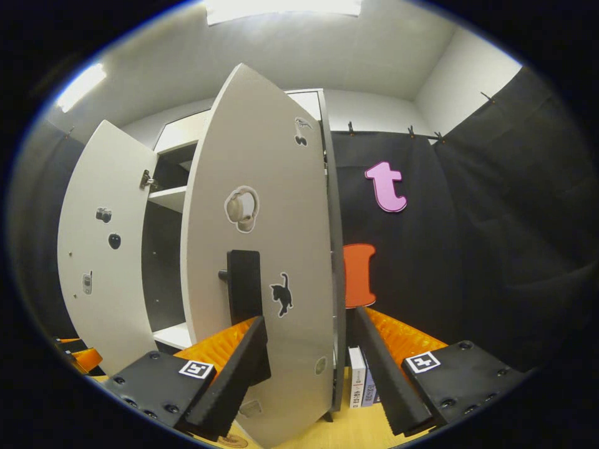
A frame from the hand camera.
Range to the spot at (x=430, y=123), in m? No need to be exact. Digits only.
1.33
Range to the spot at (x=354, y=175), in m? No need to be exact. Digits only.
0.87
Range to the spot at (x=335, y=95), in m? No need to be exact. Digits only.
1.49
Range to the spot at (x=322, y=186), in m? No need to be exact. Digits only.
0.35
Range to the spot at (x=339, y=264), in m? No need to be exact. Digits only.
0.32
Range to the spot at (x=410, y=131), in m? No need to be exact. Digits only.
0.94
